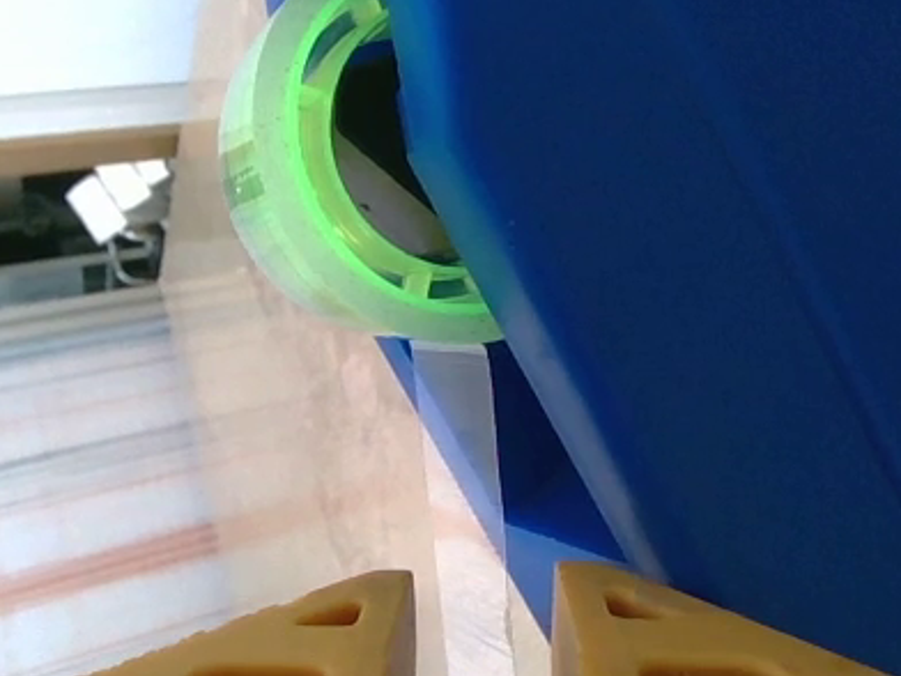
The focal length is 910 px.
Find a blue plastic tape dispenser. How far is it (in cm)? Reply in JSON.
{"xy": [738, 194], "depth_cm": 8.2}
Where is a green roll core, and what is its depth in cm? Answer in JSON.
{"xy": [295, 171], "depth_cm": 8.2}
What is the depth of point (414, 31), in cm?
7.7
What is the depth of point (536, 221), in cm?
7.6
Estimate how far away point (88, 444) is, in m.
0.90
